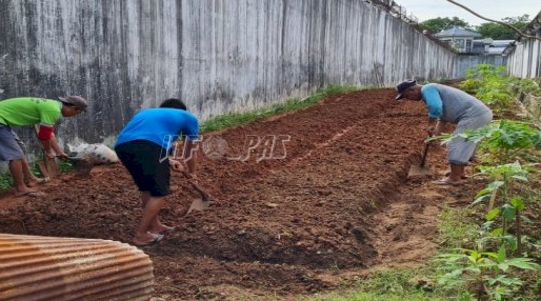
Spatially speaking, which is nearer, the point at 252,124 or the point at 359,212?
the point at 359,212

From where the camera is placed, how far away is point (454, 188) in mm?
6018

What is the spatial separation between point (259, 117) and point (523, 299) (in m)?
9.56

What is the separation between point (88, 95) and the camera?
7.32 metres

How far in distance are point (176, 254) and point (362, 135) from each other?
6078 mm

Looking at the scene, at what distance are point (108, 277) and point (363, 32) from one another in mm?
21351

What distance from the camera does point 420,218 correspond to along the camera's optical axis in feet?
16.4

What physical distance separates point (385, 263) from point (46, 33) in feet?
16.0

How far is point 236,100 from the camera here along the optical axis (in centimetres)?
1199

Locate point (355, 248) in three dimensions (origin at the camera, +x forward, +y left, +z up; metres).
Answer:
(4.22, -0.63, -0.74)

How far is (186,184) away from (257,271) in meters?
2.38

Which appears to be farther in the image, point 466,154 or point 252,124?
point 252,124

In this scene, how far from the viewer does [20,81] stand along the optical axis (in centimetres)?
618

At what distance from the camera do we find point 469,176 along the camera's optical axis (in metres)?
6.63

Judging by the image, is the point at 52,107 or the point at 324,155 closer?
the point at 52,107

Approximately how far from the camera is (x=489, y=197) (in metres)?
5.05

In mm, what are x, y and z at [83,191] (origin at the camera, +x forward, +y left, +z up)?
(5657, 1960, -425)

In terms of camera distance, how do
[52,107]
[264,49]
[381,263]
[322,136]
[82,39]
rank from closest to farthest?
[381,263]
[52,107]
[82,39]
[322,136]
[264,49]

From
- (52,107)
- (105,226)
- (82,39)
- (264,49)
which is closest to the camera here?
(105,226)

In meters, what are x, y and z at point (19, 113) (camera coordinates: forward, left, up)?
(5.55, 2.61, 0.39)

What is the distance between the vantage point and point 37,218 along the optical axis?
490 cm

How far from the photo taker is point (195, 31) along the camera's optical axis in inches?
396

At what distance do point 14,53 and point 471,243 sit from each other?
16.7 feet
